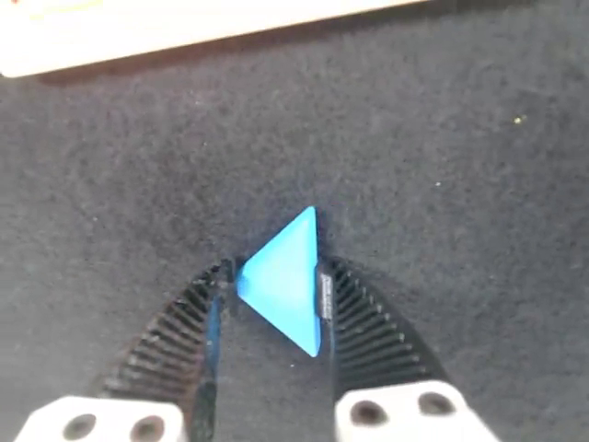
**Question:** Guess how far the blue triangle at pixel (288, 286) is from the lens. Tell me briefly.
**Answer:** Approximately 115 millimeters.

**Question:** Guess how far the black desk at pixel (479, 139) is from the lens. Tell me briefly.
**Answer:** Approximately 99 millimeters.

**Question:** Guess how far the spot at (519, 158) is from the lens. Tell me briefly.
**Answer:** Approximately 100 millimeters.

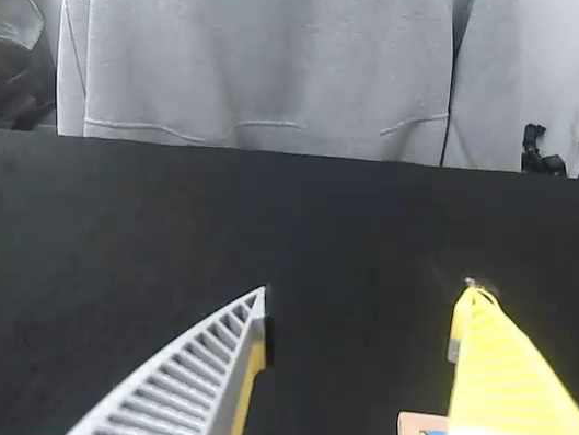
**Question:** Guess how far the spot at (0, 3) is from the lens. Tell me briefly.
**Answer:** Approximately 1262 millimeters.

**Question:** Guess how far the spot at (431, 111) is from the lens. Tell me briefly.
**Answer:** Approximately 506 millimeters.

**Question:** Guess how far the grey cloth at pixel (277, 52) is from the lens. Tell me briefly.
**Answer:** Approximately 491 millimeters.

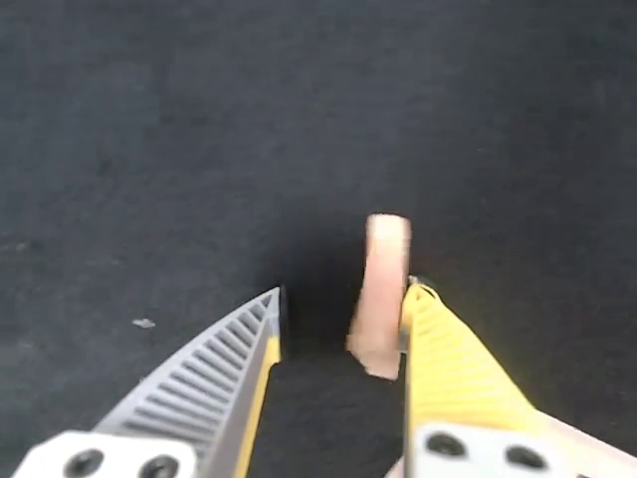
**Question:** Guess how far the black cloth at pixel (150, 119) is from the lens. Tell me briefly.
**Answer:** Approximately 101 millimeters.

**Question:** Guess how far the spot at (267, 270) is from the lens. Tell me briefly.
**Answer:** Approximately 114 millimeters.

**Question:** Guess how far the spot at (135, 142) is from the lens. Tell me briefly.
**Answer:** Approximately 103 millimeters.

